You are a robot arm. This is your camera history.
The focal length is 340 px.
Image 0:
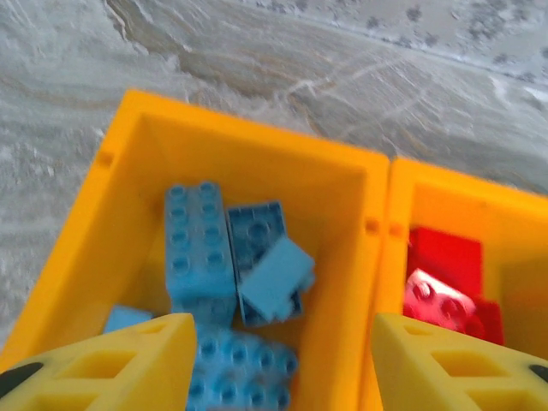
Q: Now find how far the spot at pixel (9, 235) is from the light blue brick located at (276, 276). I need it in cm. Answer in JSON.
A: {"answer_cm": 16.4}
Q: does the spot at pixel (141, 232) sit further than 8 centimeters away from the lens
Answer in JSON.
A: {"answer": true}
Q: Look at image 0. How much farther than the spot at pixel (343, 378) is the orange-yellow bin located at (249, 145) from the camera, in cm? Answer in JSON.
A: {"answer_cm": 3.2}
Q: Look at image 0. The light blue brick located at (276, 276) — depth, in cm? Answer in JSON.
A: {"answer_cm": 14.7}
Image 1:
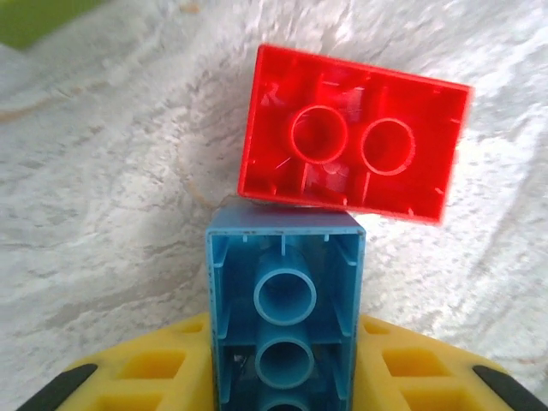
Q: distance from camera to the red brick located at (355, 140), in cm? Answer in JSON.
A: {"answer_cm": 7.5}
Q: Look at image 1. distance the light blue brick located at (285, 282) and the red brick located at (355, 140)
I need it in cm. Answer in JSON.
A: {"answer_cm": 3.8}
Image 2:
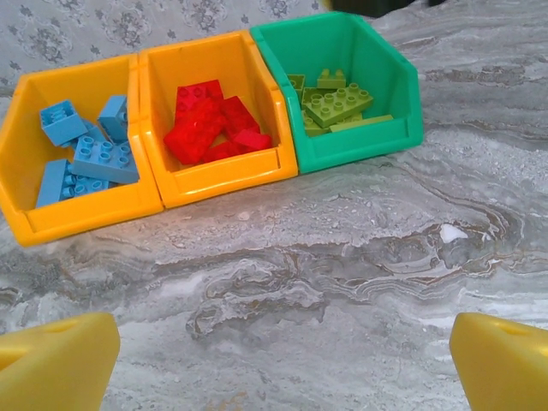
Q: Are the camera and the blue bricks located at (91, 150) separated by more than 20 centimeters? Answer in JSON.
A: {"answer": true}
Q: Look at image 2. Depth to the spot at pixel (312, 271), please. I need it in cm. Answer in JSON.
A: {"answer_cm": 27.1}
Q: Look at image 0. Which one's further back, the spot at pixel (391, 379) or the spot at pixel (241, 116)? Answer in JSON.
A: {"answer": "spot at pixel (241, 116)"}
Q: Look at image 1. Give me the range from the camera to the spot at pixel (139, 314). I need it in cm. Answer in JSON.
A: {"answer_cm": 9.9}
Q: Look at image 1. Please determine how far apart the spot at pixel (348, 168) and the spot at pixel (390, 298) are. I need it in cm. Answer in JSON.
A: {"answer_cm": 4.9}
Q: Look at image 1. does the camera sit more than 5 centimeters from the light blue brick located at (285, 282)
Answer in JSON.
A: {"answer": true}
